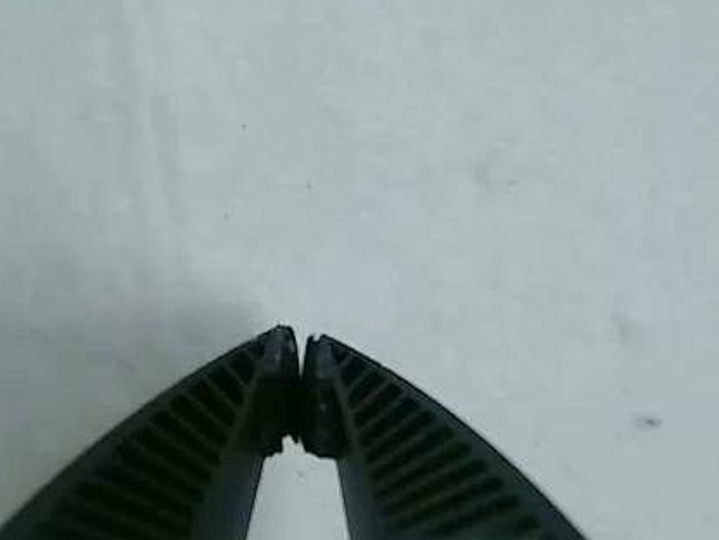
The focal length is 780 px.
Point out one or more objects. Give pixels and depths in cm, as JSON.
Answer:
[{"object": "table", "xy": [509, 61], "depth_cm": 18.5}]

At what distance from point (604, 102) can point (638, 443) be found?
0.090m

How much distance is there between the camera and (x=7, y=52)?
143 millimetres

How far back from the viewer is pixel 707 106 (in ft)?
0.685

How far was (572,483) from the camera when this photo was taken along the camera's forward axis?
209mm

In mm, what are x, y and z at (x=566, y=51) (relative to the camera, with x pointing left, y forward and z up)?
(-50, 190, 53)

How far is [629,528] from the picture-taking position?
21.9 centimetres

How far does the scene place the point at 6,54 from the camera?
143 mm

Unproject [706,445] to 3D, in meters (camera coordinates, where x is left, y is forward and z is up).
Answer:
(-0.095, 0.224, -0.048)

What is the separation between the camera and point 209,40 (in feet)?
0.503

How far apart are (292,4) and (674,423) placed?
14.8cm

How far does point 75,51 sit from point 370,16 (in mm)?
63

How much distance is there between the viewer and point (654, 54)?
0.657 ft

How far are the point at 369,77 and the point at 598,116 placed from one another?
64mm

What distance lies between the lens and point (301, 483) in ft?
0.582
